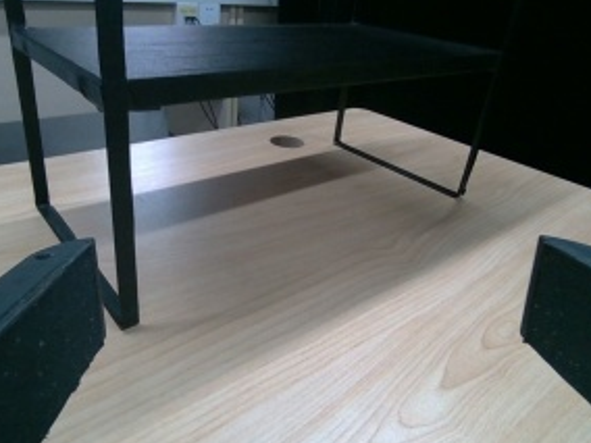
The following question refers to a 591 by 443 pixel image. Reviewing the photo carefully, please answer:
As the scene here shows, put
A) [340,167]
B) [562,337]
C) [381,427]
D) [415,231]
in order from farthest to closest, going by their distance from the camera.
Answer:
[340,167]
[415,231]
[381,427]
[562,337]

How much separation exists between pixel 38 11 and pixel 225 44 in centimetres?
134.6

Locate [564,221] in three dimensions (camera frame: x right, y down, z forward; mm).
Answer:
(385, 0, 675)

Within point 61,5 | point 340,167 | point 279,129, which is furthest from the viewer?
point 61,5

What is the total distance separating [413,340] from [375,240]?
0.175 m

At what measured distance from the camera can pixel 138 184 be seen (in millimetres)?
629

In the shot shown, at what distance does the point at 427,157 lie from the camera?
87.0 cm

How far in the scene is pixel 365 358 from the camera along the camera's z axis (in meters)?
0.381

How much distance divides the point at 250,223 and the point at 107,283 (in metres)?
0.201

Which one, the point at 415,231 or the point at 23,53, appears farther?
the point at 415,231

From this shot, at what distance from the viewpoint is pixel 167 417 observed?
1.005 ft

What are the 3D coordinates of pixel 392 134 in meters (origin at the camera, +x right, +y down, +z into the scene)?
(0.205, -0.187, 0.989)

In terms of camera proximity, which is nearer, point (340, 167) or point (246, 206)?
point (246, 206)

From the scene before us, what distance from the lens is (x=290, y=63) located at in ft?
1.221

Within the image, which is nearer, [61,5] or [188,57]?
[188,57]

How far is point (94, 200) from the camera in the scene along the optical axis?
0.567 metres

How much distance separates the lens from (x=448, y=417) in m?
0.338

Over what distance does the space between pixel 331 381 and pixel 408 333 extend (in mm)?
99

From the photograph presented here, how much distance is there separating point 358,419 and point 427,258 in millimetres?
259

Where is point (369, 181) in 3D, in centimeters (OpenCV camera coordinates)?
(11.5, -6.3, 73.0)

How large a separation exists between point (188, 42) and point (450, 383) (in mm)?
370

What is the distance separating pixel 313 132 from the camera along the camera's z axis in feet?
3.096

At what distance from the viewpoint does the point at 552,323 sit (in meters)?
0.093
